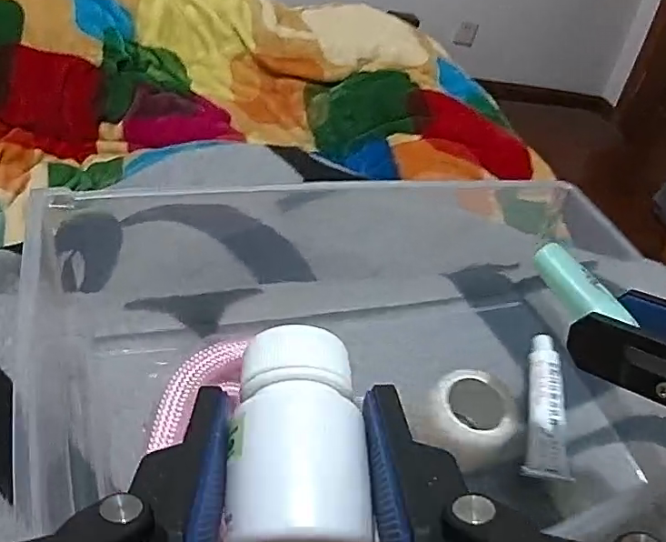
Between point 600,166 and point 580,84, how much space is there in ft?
1.765

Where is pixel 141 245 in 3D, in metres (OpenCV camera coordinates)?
(-0.074, -0.010, 0.207)

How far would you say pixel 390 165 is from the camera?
60.7 cm

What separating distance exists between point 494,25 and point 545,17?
0.810ft

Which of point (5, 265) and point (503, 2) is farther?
point (503, 2)

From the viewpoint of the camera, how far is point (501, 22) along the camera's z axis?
6.174ft

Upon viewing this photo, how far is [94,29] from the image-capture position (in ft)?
1.910

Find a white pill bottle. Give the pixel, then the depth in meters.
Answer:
(298, 449), 0.096 meters

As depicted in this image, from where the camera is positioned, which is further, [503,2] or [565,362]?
[503,2]

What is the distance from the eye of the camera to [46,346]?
14.9 cm

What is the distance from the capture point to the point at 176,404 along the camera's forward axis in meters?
0.180

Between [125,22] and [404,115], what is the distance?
1.245 feet

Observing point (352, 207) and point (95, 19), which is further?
point (95, 19)

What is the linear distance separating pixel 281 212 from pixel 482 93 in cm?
70.1

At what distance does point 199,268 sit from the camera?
228 millimetres

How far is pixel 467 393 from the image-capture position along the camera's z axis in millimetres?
218

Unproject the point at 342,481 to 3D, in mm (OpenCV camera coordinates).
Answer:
(2, 37, 94)

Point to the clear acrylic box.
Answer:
(301, 204)

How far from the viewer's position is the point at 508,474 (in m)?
0.219
